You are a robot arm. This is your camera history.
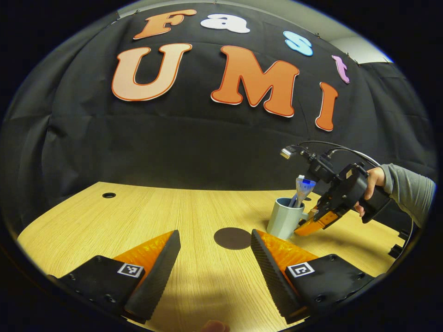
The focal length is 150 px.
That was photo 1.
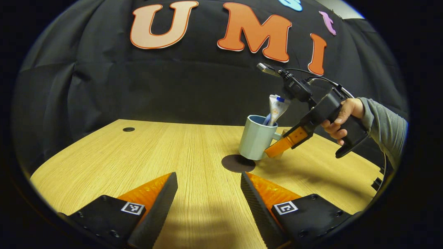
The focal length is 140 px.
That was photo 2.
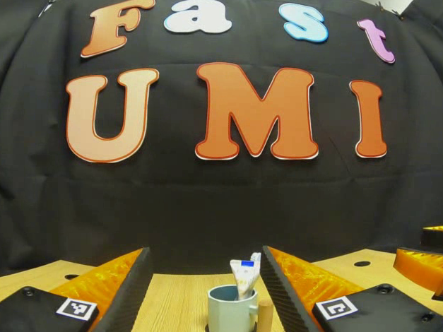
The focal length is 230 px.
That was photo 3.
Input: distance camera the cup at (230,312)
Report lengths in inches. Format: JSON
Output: {"answer_in": 10.5}
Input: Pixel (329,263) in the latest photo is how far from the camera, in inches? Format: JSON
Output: {"answer_in": 24.1}
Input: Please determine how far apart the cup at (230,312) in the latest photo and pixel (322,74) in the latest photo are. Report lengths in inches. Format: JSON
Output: {"answer_in": 30.7}
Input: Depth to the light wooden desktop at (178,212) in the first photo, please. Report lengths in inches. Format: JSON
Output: {"answer_in": 16.1}
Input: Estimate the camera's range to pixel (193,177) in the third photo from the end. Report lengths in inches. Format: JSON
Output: {"answer_in": 22.5}
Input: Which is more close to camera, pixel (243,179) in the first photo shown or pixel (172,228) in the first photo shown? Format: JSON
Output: {"answer": "pixel (172,228) in the first photo shown"}
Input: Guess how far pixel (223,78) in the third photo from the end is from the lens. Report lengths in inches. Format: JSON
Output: {"answer_in": 17.7}
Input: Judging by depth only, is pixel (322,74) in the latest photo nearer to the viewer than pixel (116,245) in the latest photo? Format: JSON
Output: {"answer": false}
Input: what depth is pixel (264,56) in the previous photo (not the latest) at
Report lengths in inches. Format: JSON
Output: {"answer_in": 20.1}
